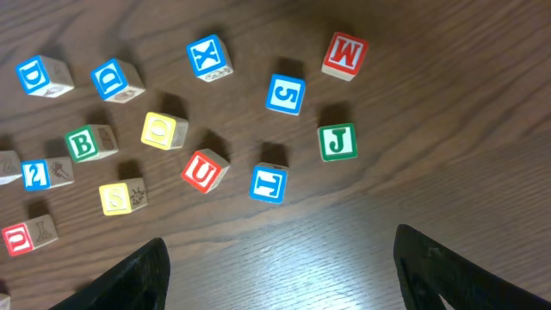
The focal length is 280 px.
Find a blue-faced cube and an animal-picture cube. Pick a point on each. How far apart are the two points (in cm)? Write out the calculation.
Blue-faced cube: pixel (43, 72), depth ≈ 26.9 cm
Animal-picture cube: pixel (165, 127), depth ≈ 25.9 cm
Offset in the image plane ≈ 13.6 cm
Depth offset = 26.9 - 25.9 = 1.0 cm
Straight-line distance = √(offset in the image plane² + depth offset²) = √(13.6² + 1.0²) = 13.6 cm
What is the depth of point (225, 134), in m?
0.284
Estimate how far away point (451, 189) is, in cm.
26.3
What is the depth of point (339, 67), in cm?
23.6
